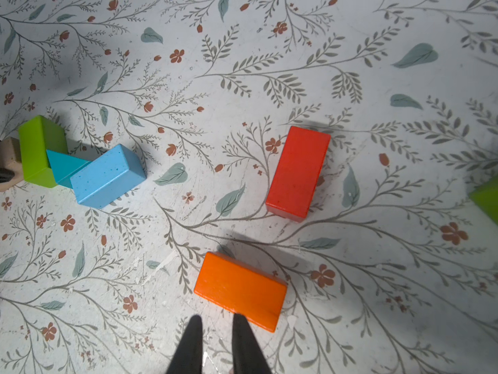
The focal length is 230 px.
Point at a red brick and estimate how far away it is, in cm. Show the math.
Position in the image: (296, 172)
Endpoints: (277, 166), (318, 179)
Apparent size = √((318 − 277)² + (179 − 166)²) = 43 px
True size ≈ 2.9 cm
Distance = focal length × true size / apparent size = 230 × 2.9 / 43 = 15.5 cm
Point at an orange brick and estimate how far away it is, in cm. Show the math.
Position in the image: (239, 292)
Endpoints: (199, 272), (281, 308)
Apparent size = √((281 − 199)² + (308 − 272)²) = 90 px
True size ≈ 6.0 cm
Distance = focal length × true size / apparent size = 230 × 6.0 / 90 = 15.3 cm
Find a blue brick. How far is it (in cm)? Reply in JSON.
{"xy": [107, 176], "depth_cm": 20.1}
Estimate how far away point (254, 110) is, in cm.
21.3
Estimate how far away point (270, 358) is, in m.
0.070
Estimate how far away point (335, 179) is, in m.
0.183
